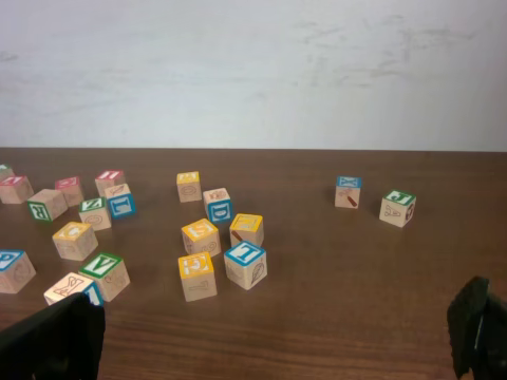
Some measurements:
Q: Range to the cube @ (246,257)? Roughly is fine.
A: It's roughly 33 centimeters from the lens.
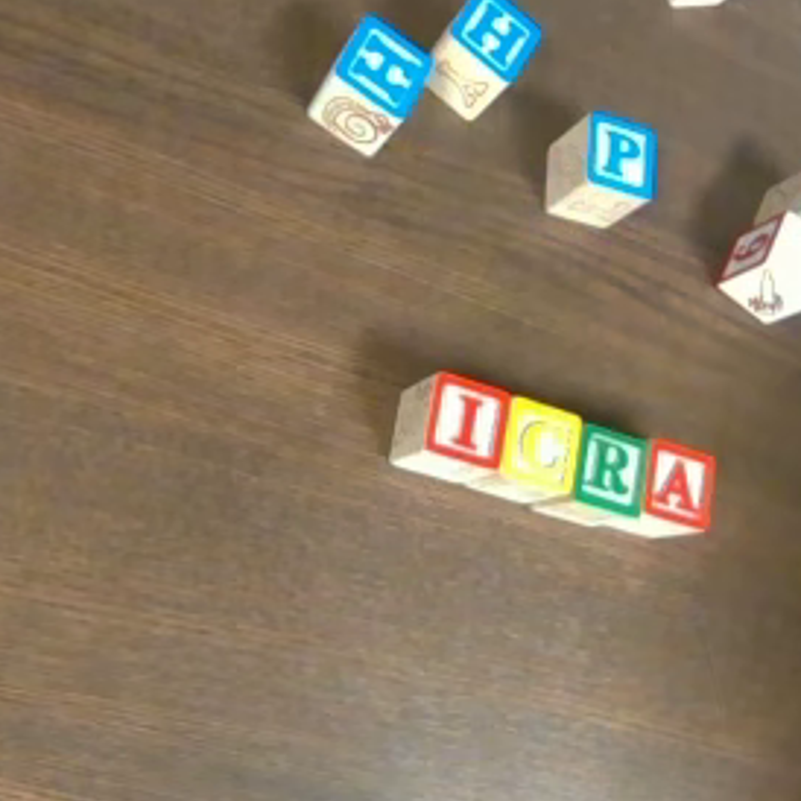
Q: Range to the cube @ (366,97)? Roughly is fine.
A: It's roughly 33 centimeters from the lens.
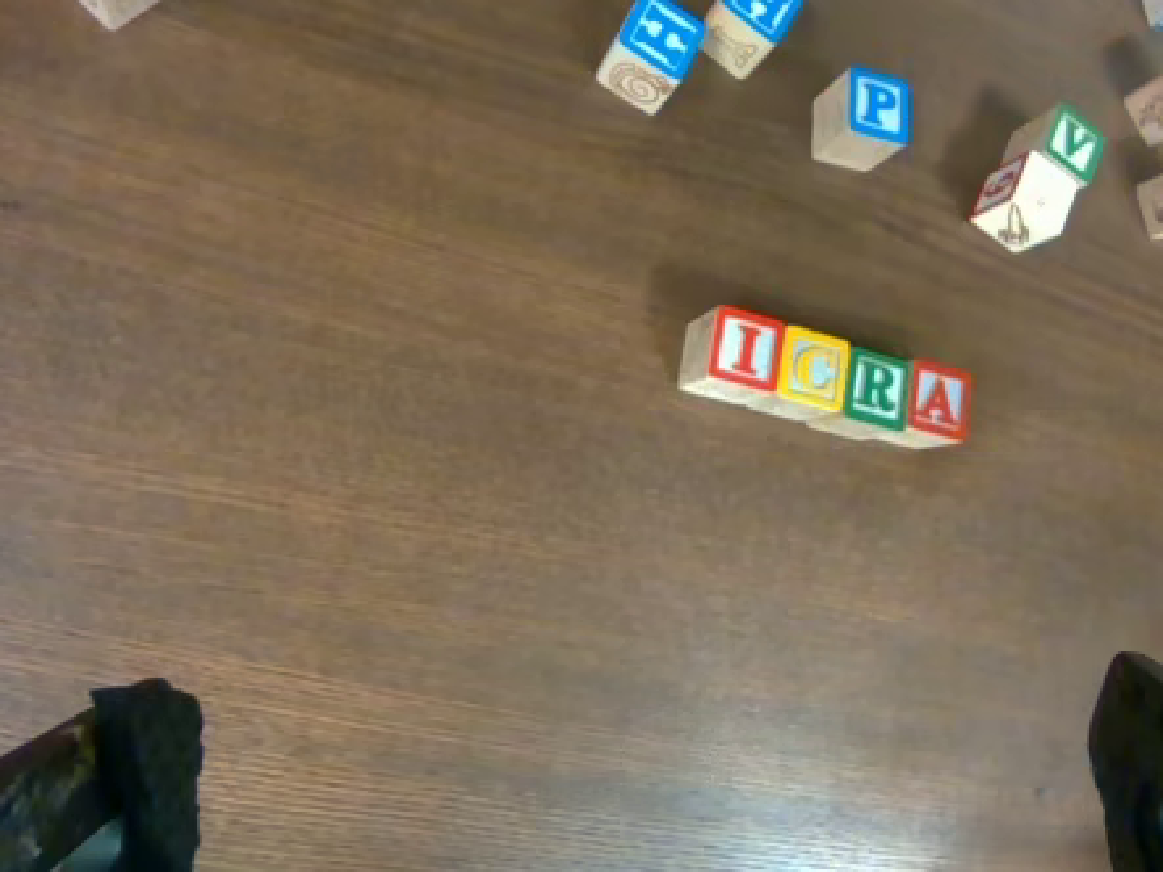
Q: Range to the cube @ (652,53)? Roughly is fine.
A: It's roughly 33 centimeters from the lens.
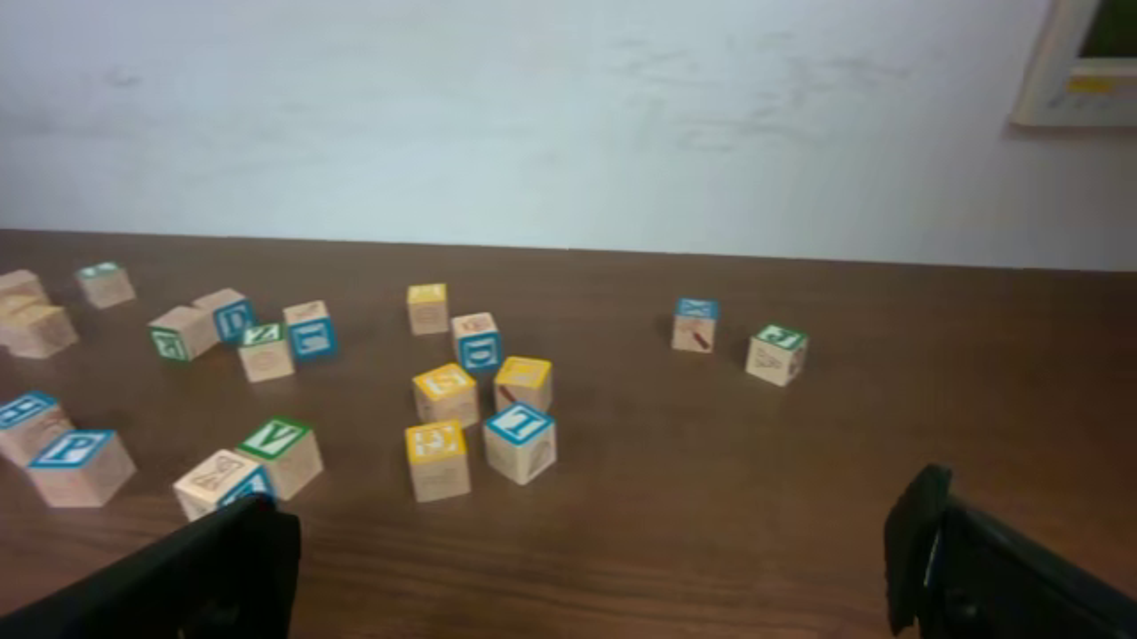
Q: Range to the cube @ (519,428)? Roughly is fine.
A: It's roughly 33 centimeters from the lens.
